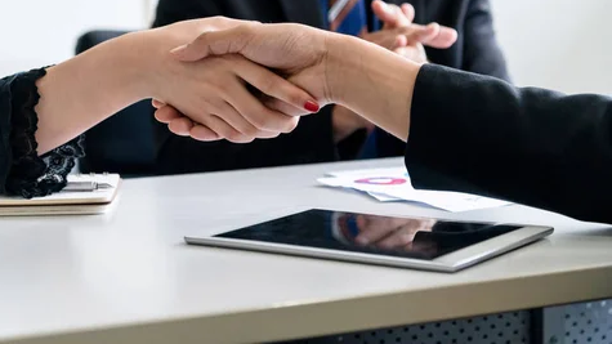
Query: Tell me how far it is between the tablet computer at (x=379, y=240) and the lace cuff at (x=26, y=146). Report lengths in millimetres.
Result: It's about 338 mm.
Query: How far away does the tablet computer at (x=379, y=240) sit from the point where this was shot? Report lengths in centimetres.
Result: Approximately 111.5 cm.
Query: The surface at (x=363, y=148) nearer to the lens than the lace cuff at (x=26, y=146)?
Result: no
